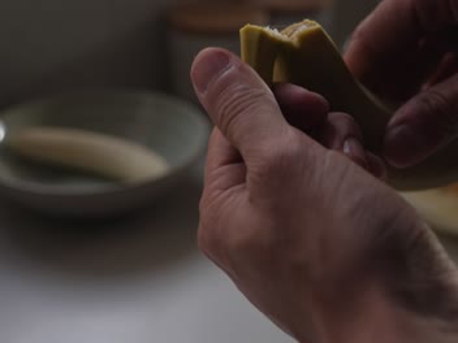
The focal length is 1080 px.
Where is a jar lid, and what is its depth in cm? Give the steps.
Location: (214, 17)
Endpoints: (168, 18), (267, 16)
Span in the image = sqrt((267 - 168)**2 + (18 - 16)**2) = 99 px
True span ~ 9.0 cm
Distance from the camera = focal length * true span / span in the image = 1080 * 9.0 / 99 = 98.2 cm
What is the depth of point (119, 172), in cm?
87.7
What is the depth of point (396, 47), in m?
0.72
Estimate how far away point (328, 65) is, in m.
0.61
